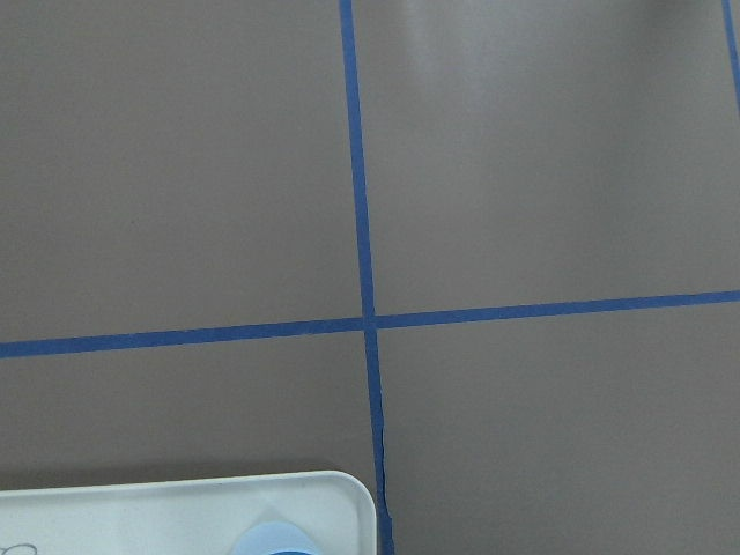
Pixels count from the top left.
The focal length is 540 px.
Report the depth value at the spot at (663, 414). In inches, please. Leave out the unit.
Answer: 18
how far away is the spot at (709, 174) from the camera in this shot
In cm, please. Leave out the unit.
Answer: 51
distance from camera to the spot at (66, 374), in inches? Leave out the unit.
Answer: 14
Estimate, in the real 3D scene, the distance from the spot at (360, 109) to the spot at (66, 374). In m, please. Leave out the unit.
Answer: 0.28
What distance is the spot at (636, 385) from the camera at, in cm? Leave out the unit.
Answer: 46
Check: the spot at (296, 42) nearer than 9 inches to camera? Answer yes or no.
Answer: no
